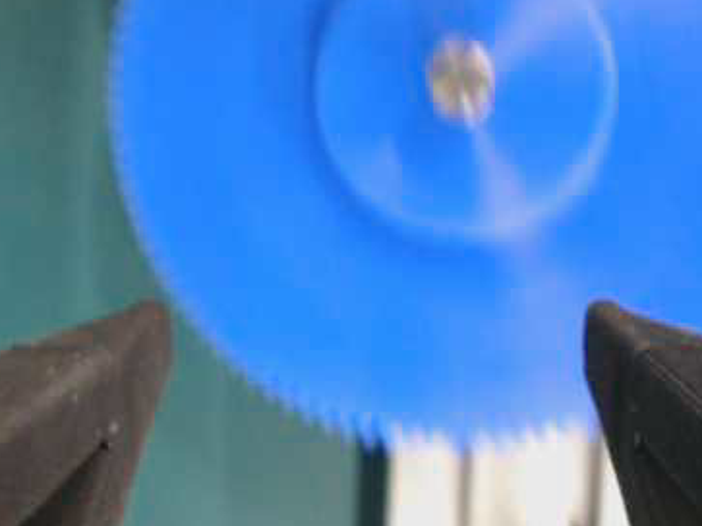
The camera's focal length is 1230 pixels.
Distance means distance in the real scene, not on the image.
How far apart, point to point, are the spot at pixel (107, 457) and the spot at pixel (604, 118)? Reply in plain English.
About 14.0 centimetres.
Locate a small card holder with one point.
I can't answer that: there isn't a small card holder in the photo.
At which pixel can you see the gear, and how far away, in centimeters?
(472, 250), 25.5 centimetres
